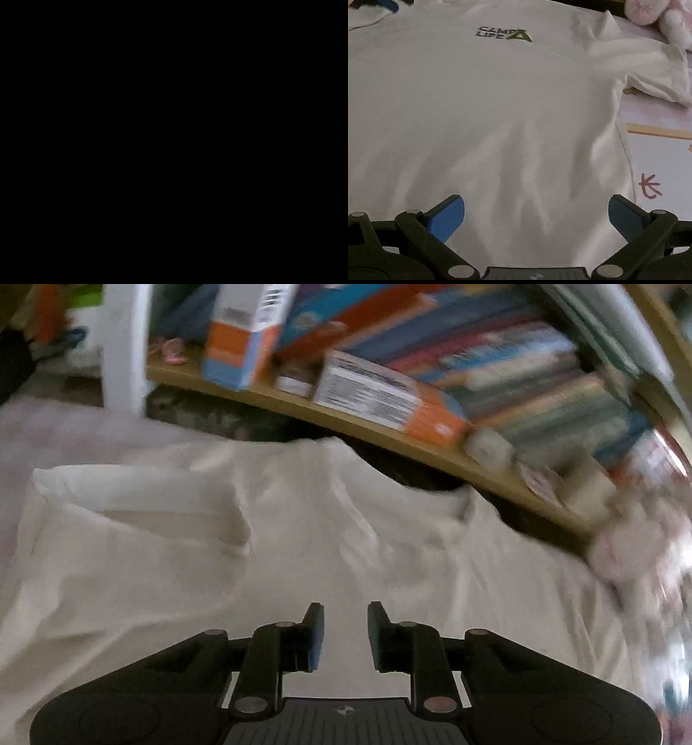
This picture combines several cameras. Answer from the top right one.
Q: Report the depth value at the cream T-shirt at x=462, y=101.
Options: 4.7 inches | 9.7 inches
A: 9.7 inches
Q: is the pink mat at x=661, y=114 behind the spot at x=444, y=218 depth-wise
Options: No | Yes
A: Yes
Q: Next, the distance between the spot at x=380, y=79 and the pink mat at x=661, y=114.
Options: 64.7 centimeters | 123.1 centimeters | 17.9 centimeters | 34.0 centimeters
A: 34.0 centimeters
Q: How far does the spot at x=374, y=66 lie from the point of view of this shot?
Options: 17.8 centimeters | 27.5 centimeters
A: 27.5 centimeters
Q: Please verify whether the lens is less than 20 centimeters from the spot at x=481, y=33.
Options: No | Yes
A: No
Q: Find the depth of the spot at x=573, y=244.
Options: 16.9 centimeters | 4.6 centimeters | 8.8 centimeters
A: 16.9 centimeters
